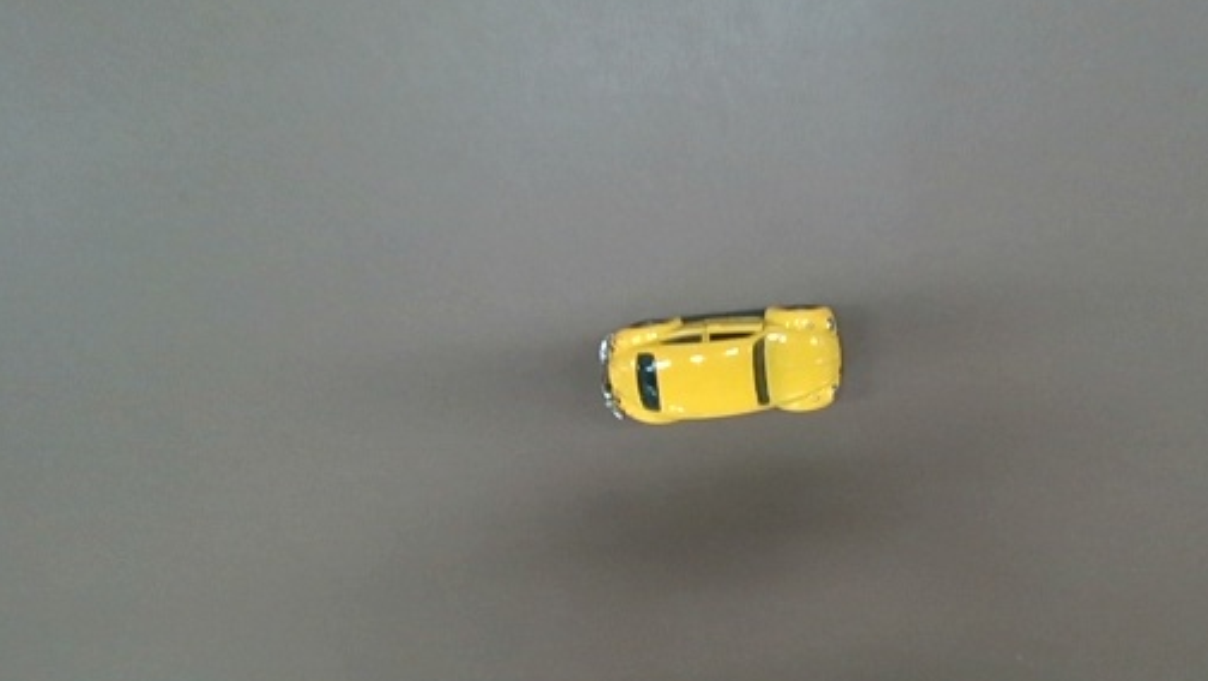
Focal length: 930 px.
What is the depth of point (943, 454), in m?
0.45
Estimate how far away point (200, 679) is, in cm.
46.9
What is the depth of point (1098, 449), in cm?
44.9
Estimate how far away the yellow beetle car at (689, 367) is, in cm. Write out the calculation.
Real size ~ 10.7 cm
Edge pixels: (604, 375), (840, 355)
Apparent size = sqrt((840 - 604)**2 + (375 - 355)**2) = 237 px
Depth = focal length * real size / apparent size = 930 * 10.7 / 237 = 42.0 cm
